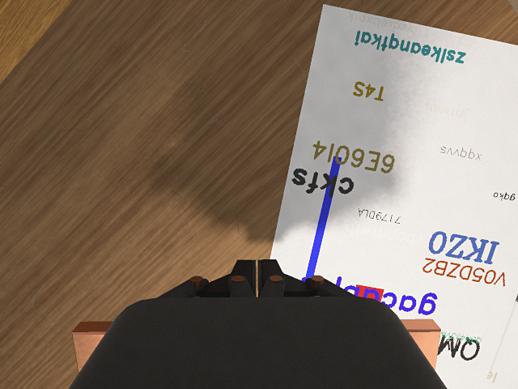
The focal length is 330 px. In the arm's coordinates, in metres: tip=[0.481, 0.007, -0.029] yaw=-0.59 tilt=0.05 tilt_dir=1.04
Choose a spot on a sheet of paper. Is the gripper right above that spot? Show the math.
Sheet of paper: pixel (412, 184)
Spot straight below the gripper: (256, 253)
Error right in the picture ≈ 0.076 m
Error up in the picture ≈ 0.035 m
Picture right, in the arm's axes = (cos(yaw), sin(yaw)) = (cos(-0.59), sin(-0.59)) = (0.831, -0.556)
Picture up, in the arm's axes = (-sin(yaw), cos(yaw)) = (0.556, 0.831)
Move = error right × picture right + error up × picture up = 0.076 × (0.831, -0.556) + 0.035 × (0.556, 0.831) = (0.083, -0.013) m
New position = tip + move = (0.481, 0.007) + (0.083, -0.013) = (0.564, -0.006) m
Distance to move = √(0.083² + (-0.013)²) = 0.084 m
Lined up (within 0.02 m)? 0.084 ≥ 0.02, so no
